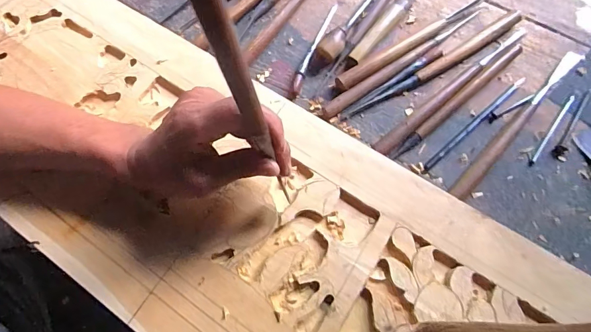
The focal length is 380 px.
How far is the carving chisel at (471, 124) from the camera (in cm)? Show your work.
Edge pixels: (422, 170), (523, 83)
Physical span across the line of sight ≈ 15.3 cm
Span in the image = sqrt((523 - 422)^2 + (170 - 83)^2) = 133 px
Distance = focal length * physical span / span in the image = 380 * 15.3 / 133 = 43.7 cm
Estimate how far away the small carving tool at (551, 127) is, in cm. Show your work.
Edge pixels: (574, 94), (528, 165)
Physical span across the line of sight ≈ 9.4 cm
Span in the image = sqrt((574 - 528)^2 + (165 - 94)^2) = 85 px
Distance = focal length * physical span / span in the image = 380 * 9.4 / 85 = 42.0 cm
